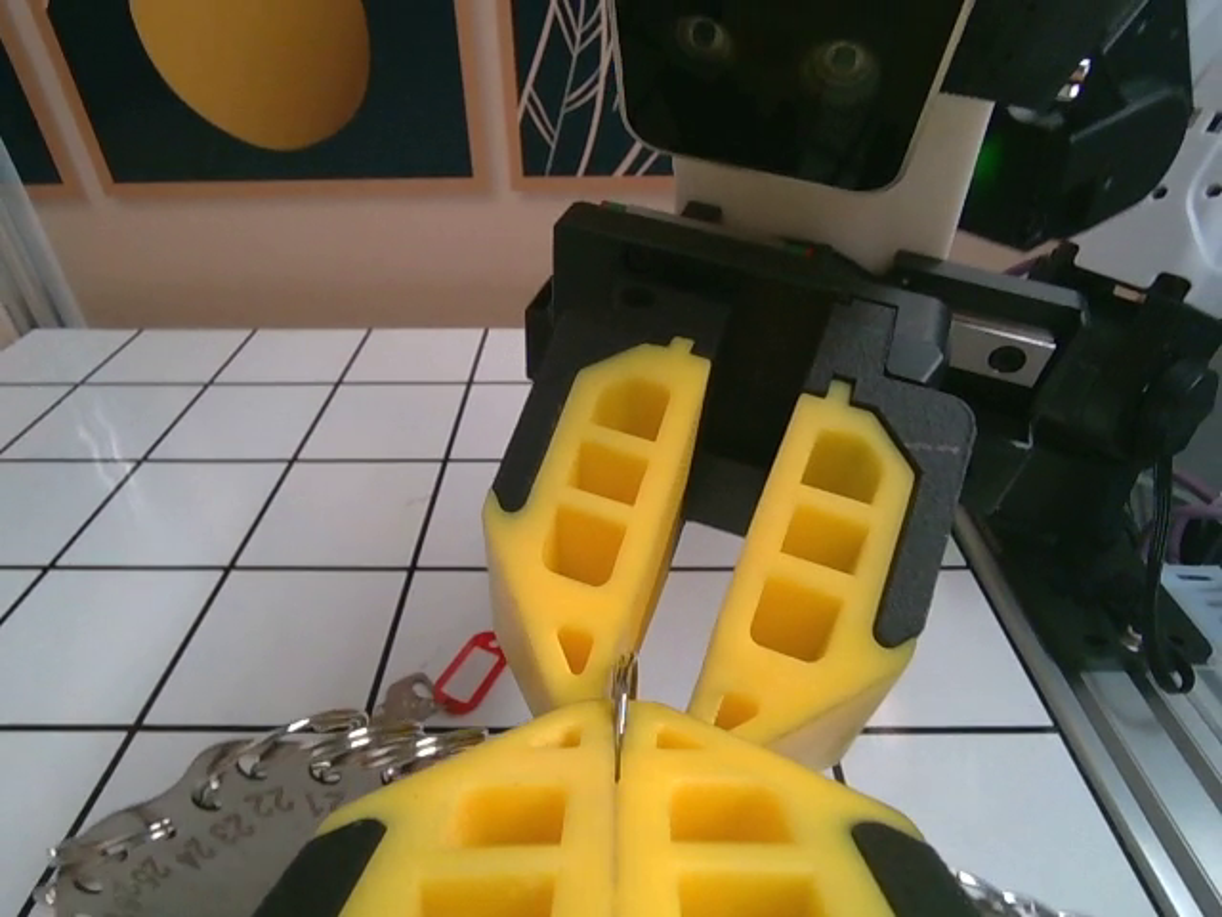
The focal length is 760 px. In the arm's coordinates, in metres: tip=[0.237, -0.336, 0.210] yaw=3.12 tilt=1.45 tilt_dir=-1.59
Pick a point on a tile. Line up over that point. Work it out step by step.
Tile: at (1003, 803)
Where the gripper would land: below the image
Error right in the image ~ 0.149 m
Error up in the image ~ 0.114 m
Image right, in the arm's axes = (cos(yaw), sin(yaw)) = (cos(3.12), sin(3.12)) = (-1.000, 0.022)
Image up, in the arm's axes = (-sin(yaw), cos(yaw)) = (-0.022, -1.000)
Move = error right * image right + error up * image up = 0.149 * (-1.000, 0.022) + 0.114 * (-0.022, -1.000) = (-0.152, -0.111) m
Target = tip + move = (0.237, -0.336) + (-0.152, -0.111) = (0.085, -0.447) m
Distance to move = sqrt((-0.152)**2 + (-0.111)**2) = 0.188 m
Lined up to begin with (within 0.02 m)? 0.188 >= 0.02, so no
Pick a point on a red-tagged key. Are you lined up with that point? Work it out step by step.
Red-tagged key: at (455, 705)
Where the gripper would land: below the image
Error right in the image ~ -0.075 m
Error up in the image ~ 0.159 m
Image right, in the arm's axes = (cos(yaw), sin(yaw)) = (cos(3.12), sin(3.12)) = (-1.000, 0.022)
Image up, in the arm's axes = (-sin(yaw), cos(yaw)) = (-0.022, -1.000)
Move = error right * image right + error up * image up = -0.075 * (-1.000, 0.022) + 0.159 * (-0.022, -1.000) = (0.072, -0.161) m
Target = tip + move = (0.237, -0.336) + (0.072, -0.161) = (0.309, -0.497) m
Distance to move = sqrt(0.072**2 + (-0.161)**2) = 0.176 m
Lined up (within 0.02 m)? 0.176 >= 0.02, so no
